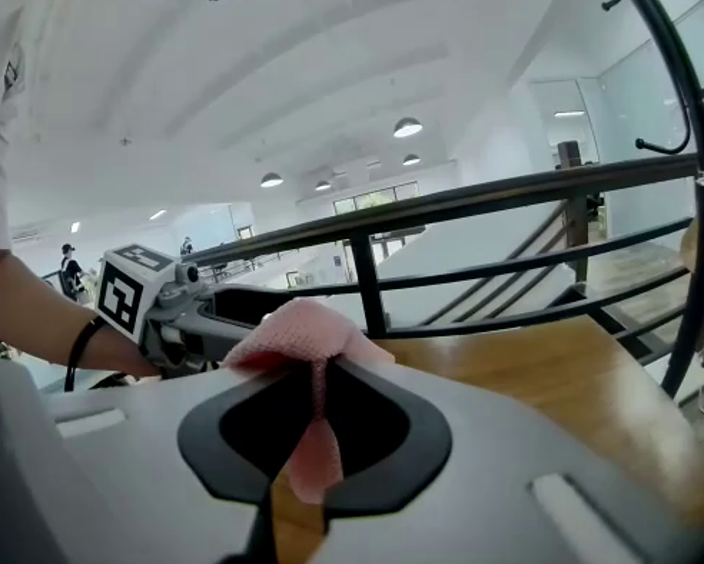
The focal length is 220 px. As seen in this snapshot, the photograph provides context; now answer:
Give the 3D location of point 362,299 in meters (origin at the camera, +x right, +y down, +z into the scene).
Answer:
(0.034, 0.057, 0.690)

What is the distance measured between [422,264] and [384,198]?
17.531ft

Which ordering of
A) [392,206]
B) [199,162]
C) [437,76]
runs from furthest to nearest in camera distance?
1. [199,162]
2. [437,76]
3. [392,206]

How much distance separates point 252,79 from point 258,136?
5.948 feet

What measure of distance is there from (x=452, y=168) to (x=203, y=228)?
7.992 meters

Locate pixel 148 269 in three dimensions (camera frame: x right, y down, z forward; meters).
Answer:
(-0.190, -0.004, 0.152)

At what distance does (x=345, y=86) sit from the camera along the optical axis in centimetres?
310.1

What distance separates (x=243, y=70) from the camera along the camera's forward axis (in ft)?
6.836

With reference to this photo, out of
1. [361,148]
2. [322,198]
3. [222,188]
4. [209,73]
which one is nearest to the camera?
[209,73]

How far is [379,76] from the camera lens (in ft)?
9.735

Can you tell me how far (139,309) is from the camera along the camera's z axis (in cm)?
14.1

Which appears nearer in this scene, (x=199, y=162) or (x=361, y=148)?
(x=199, y=162)

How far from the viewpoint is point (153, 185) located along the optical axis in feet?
10.430

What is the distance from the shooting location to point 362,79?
2.981 metres

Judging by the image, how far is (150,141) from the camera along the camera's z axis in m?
2.603

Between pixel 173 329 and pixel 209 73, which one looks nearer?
pixel 173 329

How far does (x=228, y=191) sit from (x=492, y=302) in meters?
6.062

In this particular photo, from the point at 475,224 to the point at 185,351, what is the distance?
2.179 metres

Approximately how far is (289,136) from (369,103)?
2.094 meters

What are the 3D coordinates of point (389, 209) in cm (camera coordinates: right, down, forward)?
(10.8, -19.7, 57.4)

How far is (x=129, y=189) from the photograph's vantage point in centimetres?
278.4

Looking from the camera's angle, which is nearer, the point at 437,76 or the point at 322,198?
the point at 437,76

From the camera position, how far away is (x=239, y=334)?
16.2 cm
